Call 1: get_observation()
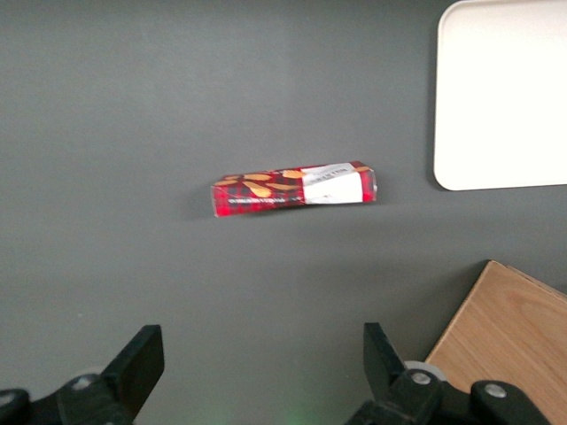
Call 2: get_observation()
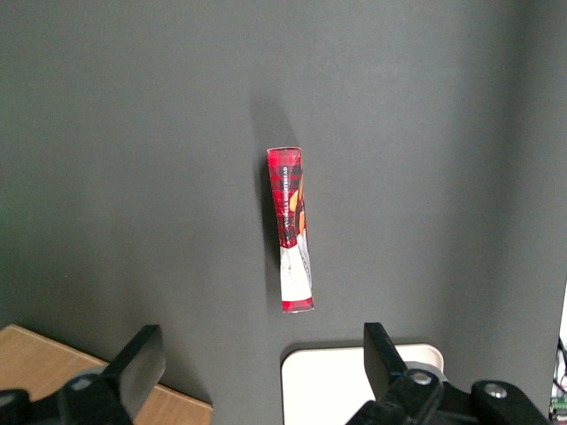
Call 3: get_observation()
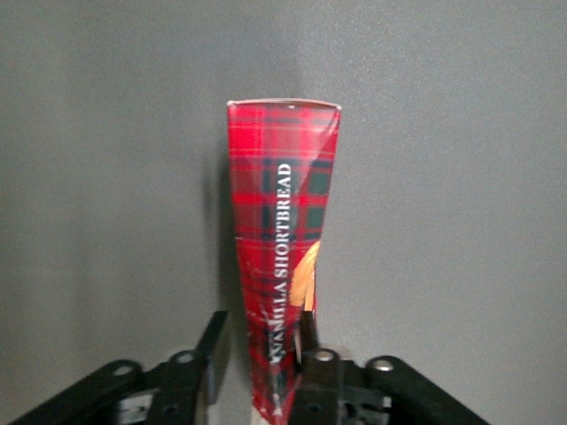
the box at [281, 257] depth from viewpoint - 12.2 centimeters
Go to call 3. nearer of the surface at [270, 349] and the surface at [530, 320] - the surface at [270, 349]
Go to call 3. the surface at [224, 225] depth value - 22.6 centimeters
